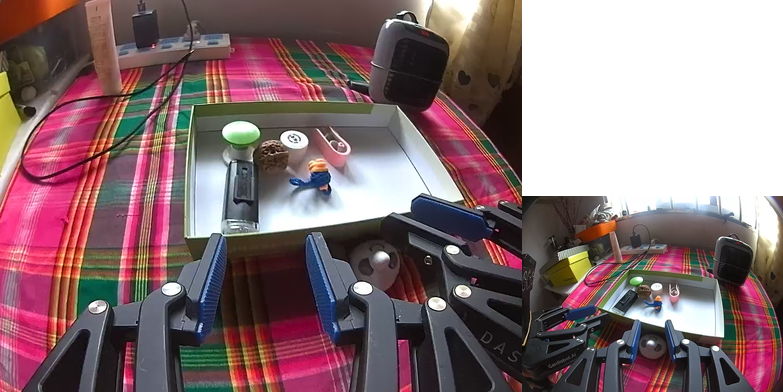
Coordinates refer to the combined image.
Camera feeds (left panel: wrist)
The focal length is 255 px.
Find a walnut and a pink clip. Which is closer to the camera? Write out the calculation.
Walnut: pixel (273, 156), depth ≈ 21.4 cm
Pink clip: pixel (333, 145), depth ≈ 25.3 cm
Compare the depths: 21.4 < 25.3
Closer to the camera: walnut
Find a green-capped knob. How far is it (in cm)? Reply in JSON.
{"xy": [241, 138], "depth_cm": 21.5}
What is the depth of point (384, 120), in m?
0.290
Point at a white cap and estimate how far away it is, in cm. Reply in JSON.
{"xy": [294, 143], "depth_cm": 23.4}
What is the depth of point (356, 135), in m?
0.281
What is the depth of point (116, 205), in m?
0.193
